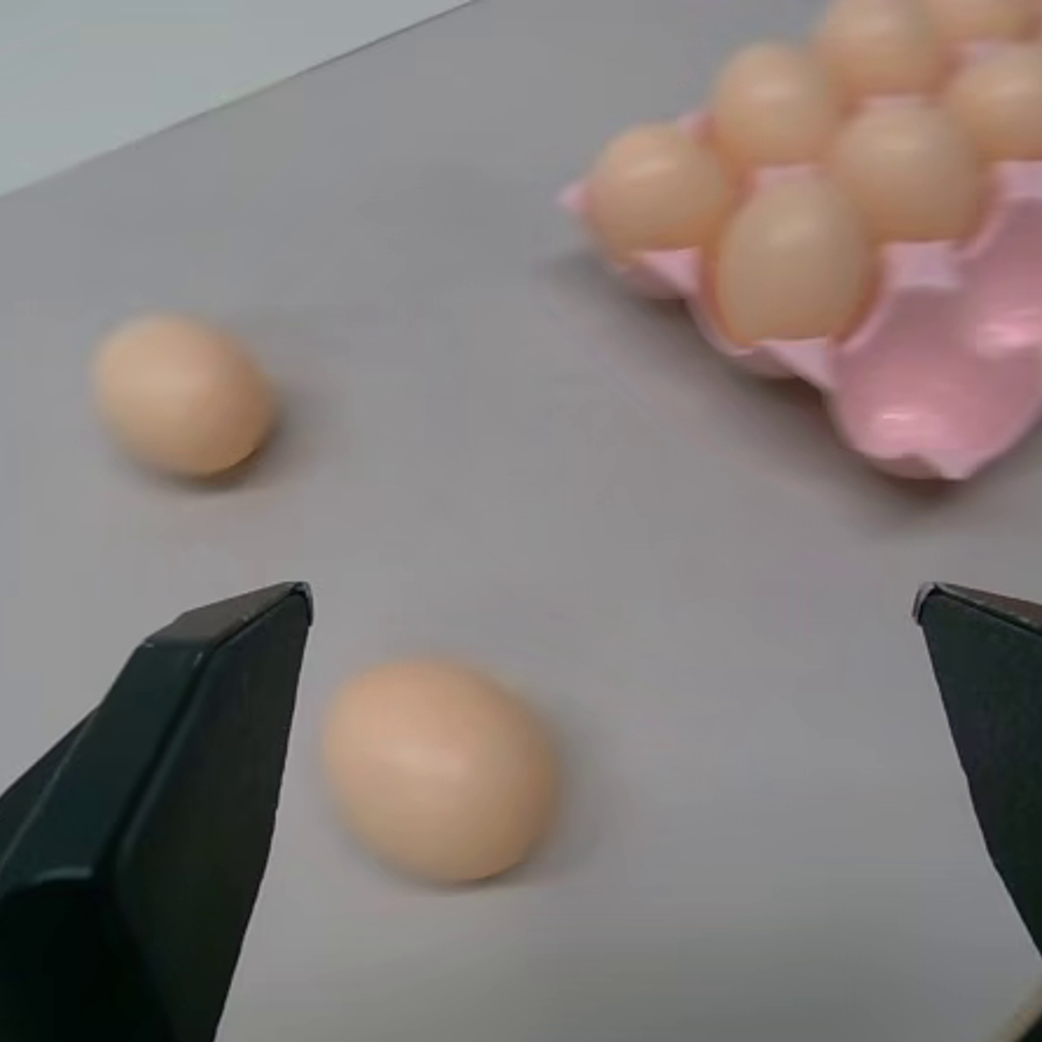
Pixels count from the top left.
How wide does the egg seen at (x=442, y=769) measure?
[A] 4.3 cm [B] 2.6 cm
[A] 4.3 cm
